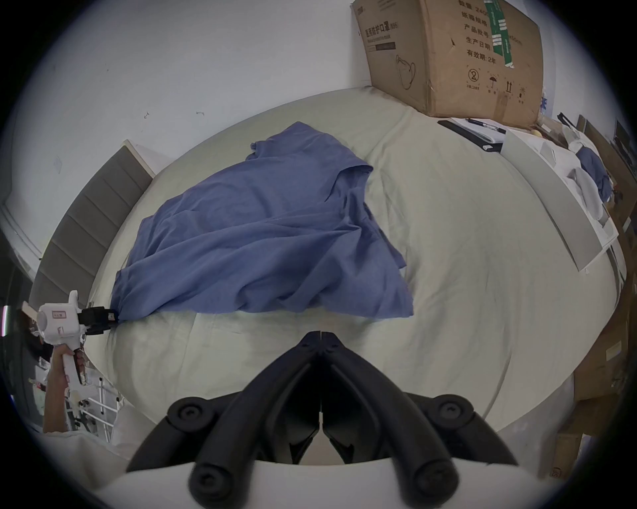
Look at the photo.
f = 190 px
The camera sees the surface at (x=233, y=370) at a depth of 15.8cm.
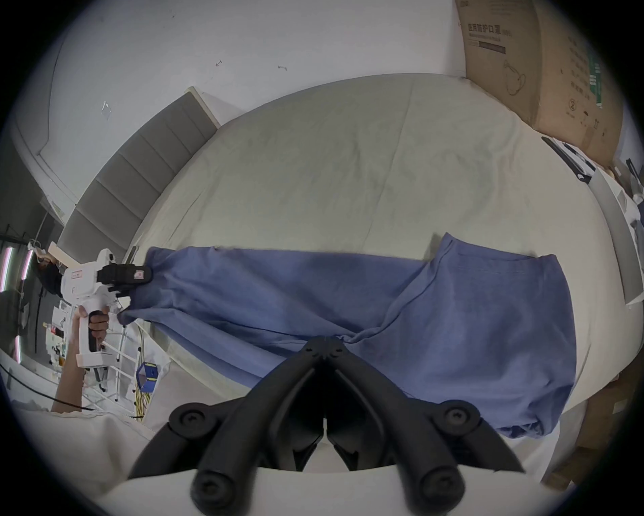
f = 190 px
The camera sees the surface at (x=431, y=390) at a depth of 11.0cm.
